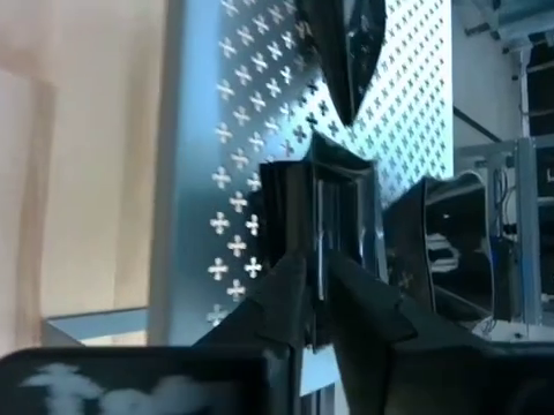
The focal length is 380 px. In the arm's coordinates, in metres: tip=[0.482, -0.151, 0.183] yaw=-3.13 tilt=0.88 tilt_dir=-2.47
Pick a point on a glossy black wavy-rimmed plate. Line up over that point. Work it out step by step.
Glossy black wavy-rimmed plate: pixel (322, 219)
Spot straight below the gripper: (240, 268)
Offset right in the image ≈ 0.017 m
Offset up in the image ≈ 0.018 m
Image right, in the arm's axes = (cos(yaw), sin(yaw)) = (cos(-3.13), sin(-3.13)) = (-1.000, -0.012)
Image up, in the arm's axes = (-sin(yaw), cos(yaw)) = (0.012, -1.000)
Move = offset right · image right + offset up · image up = 0.017 · (-1.000, -0.012) + 0.018 · (0.012, -1.000) = (-0.017, -0.018) m
Goal = tip + move = (0.482, -0.151) + (-0.017, -0.018) = (0.465, -0.169) m
Length of the move = √((-0.017)² + (-0.018)²) = 0.025 m
Lined up before the move (within 0.02 m)? 0.025 ≥ 0.02, so no
